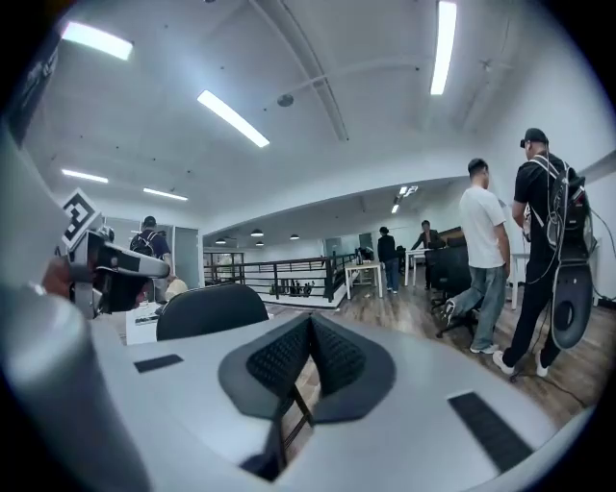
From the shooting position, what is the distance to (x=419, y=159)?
7.251ft

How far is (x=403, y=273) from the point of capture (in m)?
5.07

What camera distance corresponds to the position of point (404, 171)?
7.714 feet

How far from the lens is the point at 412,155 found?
2.27 metres

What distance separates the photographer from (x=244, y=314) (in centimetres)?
53.5

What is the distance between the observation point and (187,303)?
0.37 m

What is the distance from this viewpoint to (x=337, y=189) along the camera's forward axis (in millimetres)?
2938

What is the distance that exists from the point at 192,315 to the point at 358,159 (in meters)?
3.42

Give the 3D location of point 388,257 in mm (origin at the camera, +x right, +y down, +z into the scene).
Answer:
(1992, 331, 3345)

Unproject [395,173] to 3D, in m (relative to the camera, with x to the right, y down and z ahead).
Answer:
(1.693, -1.371, 2.433)

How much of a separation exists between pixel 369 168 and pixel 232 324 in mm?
3231

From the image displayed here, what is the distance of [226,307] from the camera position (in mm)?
481

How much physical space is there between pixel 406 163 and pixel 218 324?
3479mm

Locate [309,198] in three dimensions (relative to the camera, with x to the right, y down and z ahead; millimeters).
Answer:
(32, -1030, 3220)

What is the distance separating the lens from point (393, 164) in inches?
96.14
